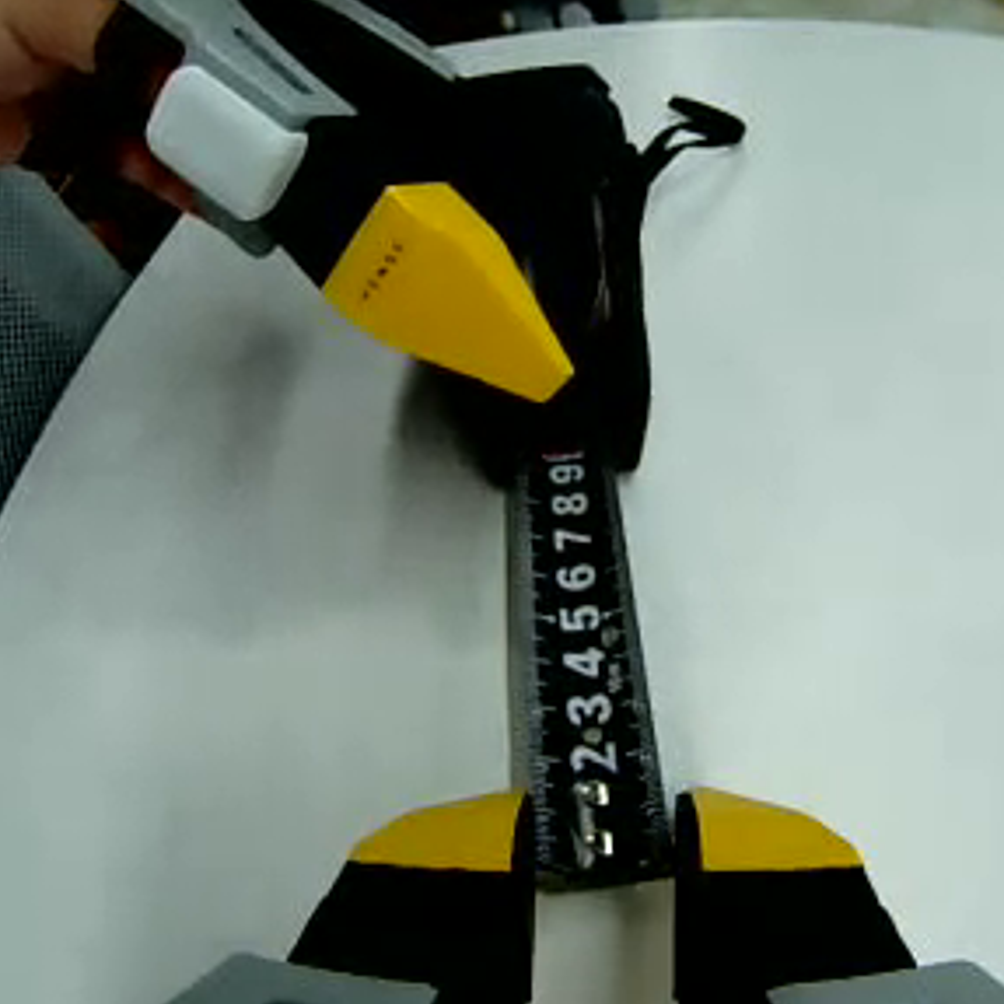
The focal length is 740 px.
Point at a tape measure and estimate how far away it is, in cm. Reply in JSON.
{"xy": [585, 743], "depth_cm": 11.8}
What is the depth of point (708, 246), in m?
0.246
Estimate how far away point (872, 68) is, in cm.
36.8
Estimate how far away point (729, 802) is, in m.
0.098
